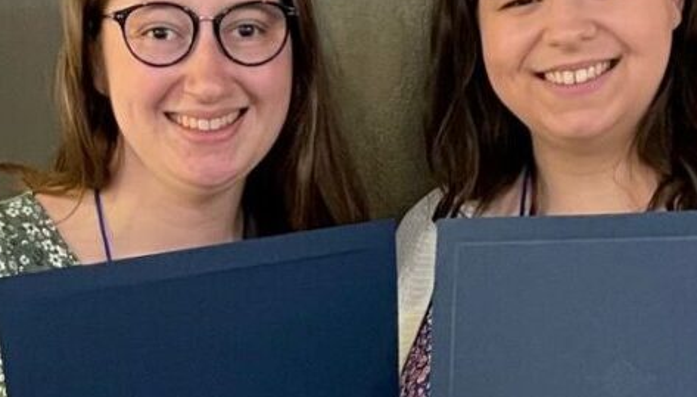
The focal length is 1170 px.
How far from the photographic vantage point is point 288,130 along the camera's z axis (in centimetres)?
137

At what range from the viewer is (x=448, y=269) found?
38.6 inches

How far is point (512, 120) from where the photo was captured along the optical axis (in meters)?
1.44

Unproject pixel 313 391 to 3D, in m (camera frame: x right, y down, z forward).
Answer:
(-0.03, 0.17, 1.03)

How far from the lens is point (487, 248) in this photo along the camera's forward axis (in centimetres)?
97

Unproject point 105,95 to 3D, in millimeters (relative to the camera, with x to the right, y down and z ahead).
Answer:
(-265, -112, 1299)

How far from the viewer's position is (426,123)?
5.02 feet

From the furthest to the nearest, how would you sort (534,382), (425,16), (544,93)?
1. (425,16)
2. (544,93)
3. (534,382)

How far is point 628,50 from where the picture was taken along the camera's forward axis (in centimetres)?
122

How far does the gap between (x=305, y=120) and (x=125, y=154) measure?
206mm

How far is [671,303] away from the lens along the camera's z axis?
3.06 feet

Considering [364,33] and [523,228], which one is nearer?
[523,228]

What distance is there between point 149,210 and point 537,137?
45 cm

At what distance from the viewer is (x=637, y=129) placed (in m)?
1.29

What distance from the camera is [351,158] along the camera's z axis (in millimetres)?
1435

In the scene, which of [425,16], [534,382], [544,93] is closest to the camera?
[534,382]

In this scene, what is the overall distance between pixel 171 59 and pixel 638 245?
52 centimetres

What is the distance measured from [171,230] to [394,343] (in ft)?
1.16

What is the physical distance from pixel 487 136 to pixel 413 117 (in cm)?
26

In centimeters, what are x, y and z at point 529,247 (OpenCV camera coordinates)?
(15, 4, 96)

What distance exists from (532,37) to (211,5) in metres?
0.34

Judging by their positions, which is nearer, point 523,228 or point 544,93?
point 523,228

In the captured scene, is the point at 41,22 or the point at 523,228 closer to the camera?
the point at 523,228
